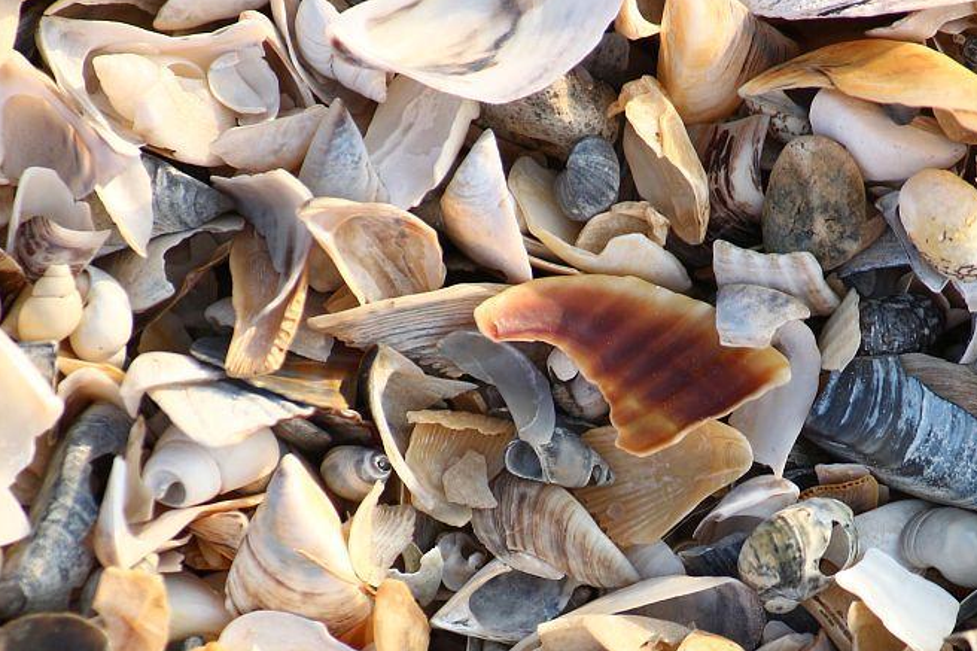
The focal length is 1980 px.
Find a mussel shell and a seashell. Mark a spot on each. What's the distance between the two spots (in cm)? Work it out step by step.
Mussel shell: pixel (910, 435), depth ~ 19.6 cm
Seashell: pixel (638, 350), depth ~ 19.6 cm
Difference across the image ~ 2.8 cm
Depth difference = 19.6 - 19.6 = 0.0 cm
Distance = sqrt(difference across the image**2 + depth difference**2) = sqrt(2.8**2 + 0.0**2) = 2.8 cm
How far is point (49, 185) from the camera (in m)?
0.191
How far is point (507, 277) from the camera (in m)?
0.200
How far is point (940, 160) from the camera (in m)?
0.195
